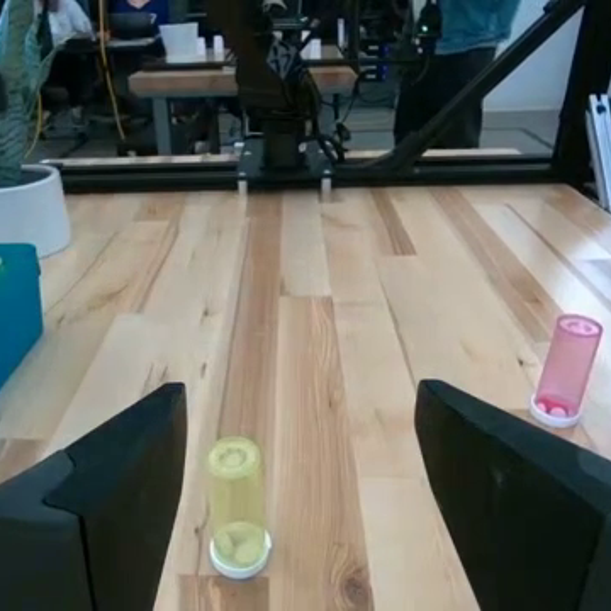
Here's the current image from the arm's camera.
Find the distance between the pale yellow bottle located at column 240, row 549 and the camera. 9.4 inches
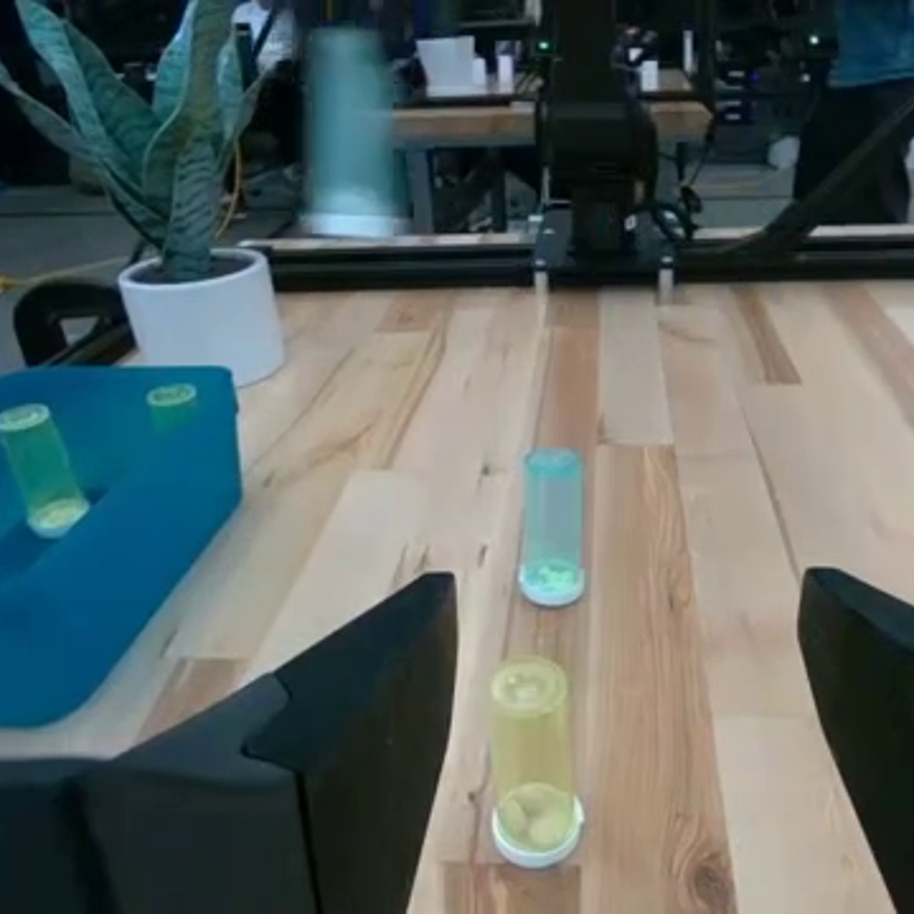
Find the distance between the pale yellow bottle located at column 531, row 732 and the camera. 8.7 inches
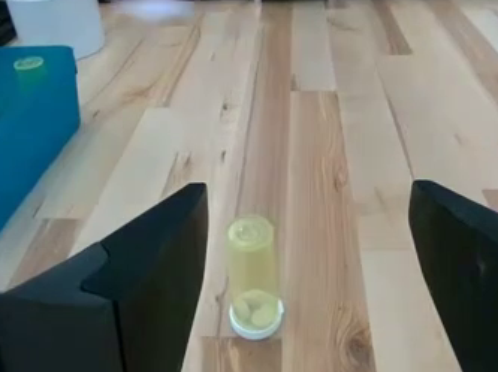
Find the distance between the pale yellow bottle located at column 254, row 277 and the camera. 8.8 inches
